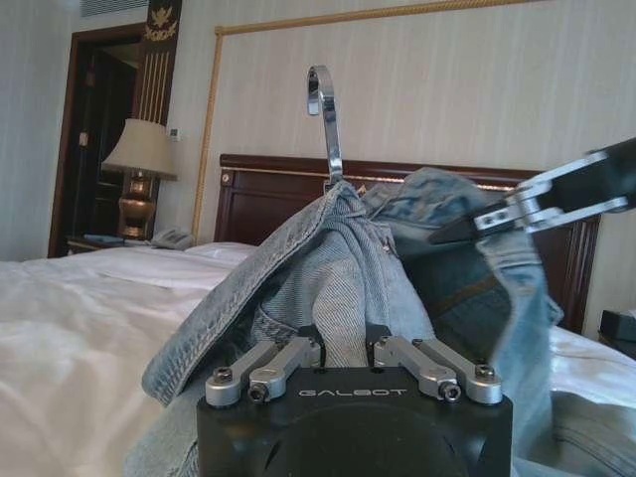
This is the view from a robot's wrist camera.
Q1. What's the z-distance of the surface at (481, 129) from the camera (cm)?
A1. ~177.2 cm

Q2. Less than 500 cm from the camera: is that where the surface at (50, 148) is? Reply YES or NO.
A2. YES

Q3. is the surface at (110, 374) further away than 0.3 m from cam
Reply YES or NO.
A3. YES

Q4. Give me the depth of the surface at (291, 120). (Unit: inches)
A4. ~85.3 in

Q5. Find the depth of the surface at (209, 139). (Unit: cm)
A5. ~241.4 cm

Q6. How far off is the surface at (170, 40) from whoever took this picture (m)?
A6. ~2.557 m

